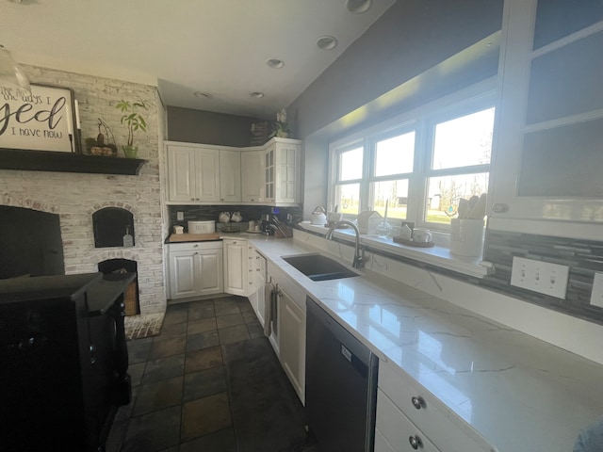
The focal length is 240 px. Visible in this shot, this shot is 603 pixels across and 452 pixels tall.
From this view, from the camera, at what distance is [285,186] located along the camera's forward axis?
2.99 meters

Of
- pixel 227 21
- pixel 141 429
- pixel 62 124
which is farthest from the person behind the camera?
pixel 62 124

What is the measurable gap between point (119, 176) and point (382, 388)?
3083 millimetres

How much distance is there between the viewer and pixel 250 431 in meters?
1.46

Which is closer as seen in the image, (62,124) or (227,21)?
(227,21)

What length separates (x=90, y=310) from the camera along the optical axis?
1.18 m

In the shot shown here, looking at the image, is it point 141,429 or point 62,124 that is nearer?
point 141,429

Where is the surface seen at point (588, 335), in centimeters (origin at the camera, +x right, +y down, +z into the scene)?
(91, 35, 76)

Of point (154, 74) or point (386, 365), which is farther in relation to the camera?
point (154, 74)

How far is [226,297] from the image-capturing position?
3.43 m

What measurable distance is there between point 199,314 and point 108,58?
9.19ft

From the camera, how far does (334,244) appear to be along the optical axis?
2.20 meters

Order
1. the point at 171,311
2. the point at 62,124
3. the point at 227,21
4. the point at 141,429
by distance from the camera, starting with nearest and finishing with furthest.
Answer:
1. the point at 141,429
2. the point at 227,21
3. the point at 62,124
4. the point at 171,311

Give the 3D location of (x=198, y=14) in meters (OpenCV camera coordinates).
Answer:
(-0.72, -1.49, 1.68)

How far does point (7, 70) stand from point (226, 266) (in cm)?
255

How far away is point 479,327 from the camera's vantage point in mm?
979

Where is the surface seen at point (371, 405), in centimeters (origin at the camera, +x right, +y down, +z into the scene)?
(26, 67, 89)

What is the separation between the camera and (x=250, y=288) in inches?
122

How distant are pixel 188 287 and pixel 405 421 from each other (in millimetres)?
3045

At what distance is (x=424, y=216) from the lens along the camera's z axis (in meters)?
1.76

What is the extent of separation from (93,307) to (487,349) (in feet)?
5.69

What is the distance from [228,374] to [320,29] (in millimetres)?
2764

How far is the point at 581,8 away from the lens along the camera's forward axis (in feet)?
2.29
